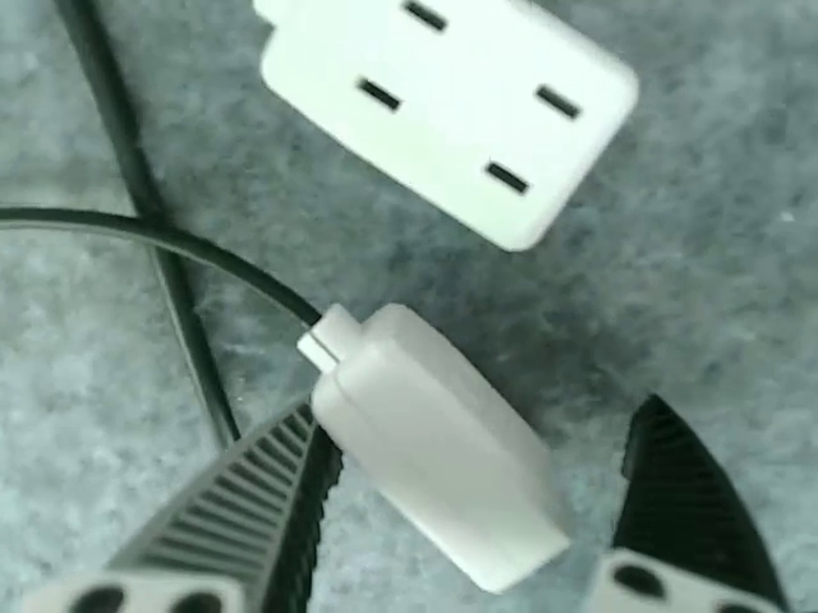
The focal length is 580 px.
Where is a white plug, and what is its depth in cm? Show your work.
Location: (444, 447)
Endpoints: (322, 318), (549, 559)
Size in the image = √((549 − 322)² + (559 − 318)²) = 331 px
Actual size ≈ 5.2 cm
Distance from the camera = focal length × actual size ÷ size in the image = 580 × 5.2 ÷ 331 = 9.1 cm
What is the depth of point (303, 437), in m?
0.102
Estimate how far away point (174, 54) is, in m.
0.099
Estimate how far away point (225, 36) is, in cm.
9.8
